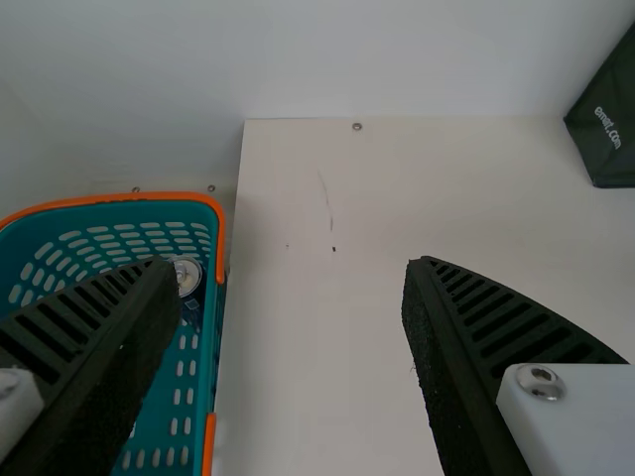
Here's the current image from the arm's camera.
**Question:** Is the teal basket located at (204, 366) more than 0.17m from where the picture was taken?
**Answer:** yes

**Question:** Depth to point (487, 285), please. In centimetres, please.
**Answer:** 9.8

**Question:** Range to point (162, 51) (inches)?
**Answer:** 19.1

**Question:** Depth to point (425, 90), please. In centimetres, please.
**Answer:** 54.2

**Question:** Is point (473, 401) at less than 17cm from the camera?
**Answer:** yes

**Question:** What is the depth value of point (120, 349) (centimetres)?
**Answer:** 8.1

